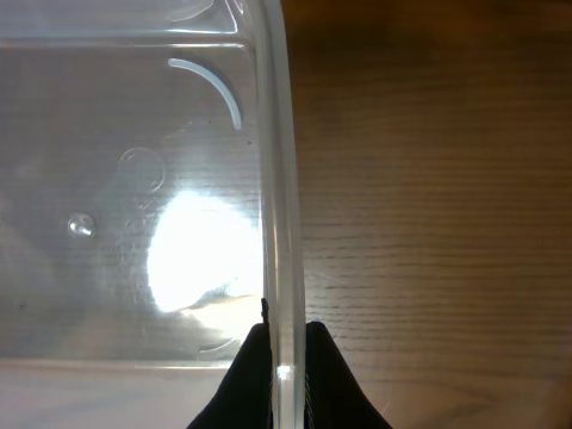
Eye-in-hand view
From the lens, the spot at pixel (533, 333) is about 19 cm away.
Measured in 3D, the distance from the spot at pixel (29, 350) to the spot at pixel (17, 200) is 9 cm.
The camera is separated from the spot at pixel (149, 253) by 18 cm.
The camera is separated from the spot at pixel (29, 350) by 20 cm.
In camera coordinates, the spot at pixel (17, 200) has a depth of 18 cm.
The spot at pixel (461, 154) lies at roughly 17 cm from the camera.
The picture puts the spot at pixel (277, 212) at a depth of 18 cm.
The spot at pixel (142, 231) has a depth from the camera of 18 cm.
